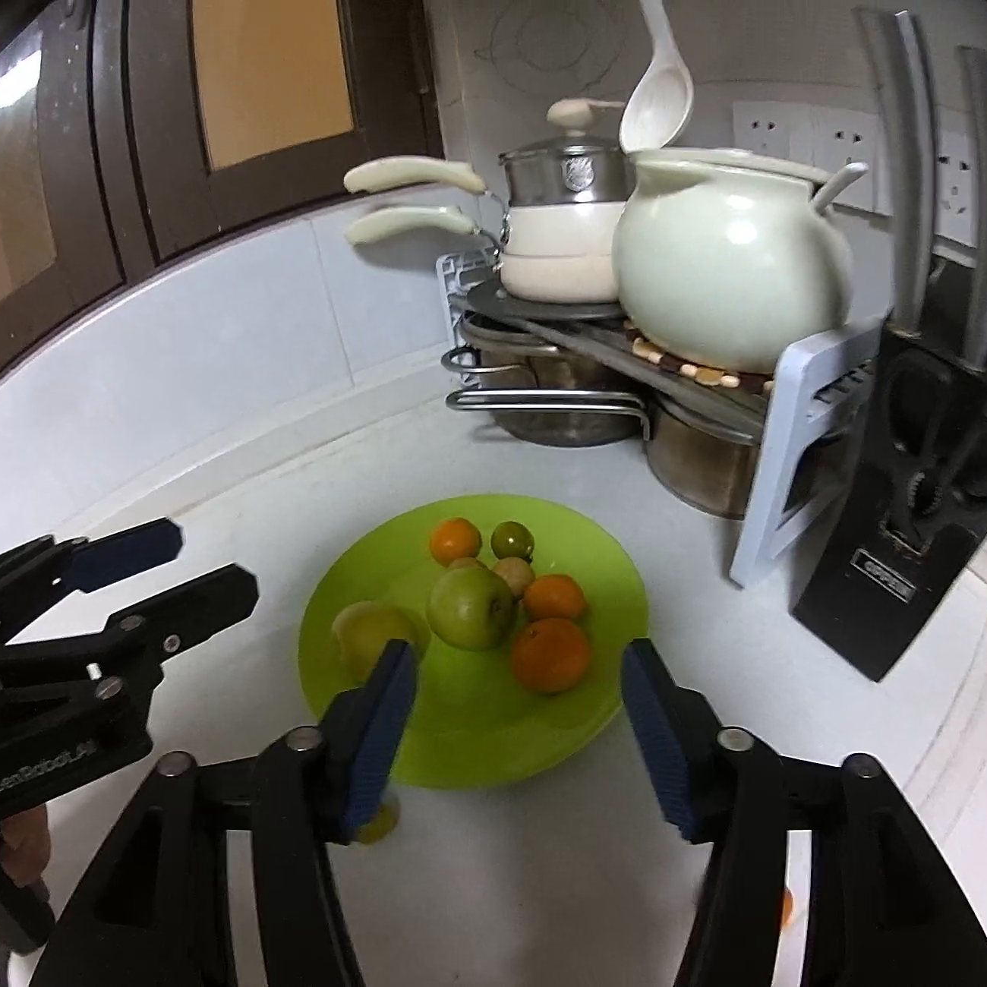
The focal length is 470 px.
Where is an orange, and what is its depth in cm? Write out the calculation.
Location: (551, 652)
Endpoints: (513, 674), (585, 638)
Size in the image = sqrt((585 - 513)^2 + (674 - 638)^2) = 80 px
True size: about 4.2 cm
Distance from the camera = focal length * true size / size in the image = 470 * 4.2 / 80 = 24.7 cm
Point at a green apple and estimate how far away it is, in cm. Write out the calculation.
Location: (471, 604)
Endpoints: (426, 608), (516, 608)
Size in the image = 516 - 426 = 90 px
True size: about 5.1 cm
Distance from the camera = focal length * true size / size in the image = 470 * 5.1 / 90 = 26.6 cm
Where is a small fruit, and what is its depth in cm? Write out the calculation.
Location: (455, 539)
Endpoints: (429, 548), (479, 532)
Size in the image = sqrt((479 - 429)^2 + (548 - 532)^2) = 52 px
True size: about 3.6 cm
Distance from the camera = focal length * true size / size in the image = 470 * 3.6 / 52 = 32.5 cm
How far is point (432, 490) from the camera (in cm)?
40.5
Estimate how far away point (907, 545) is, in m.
0.18
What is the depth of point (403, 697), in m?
0.11
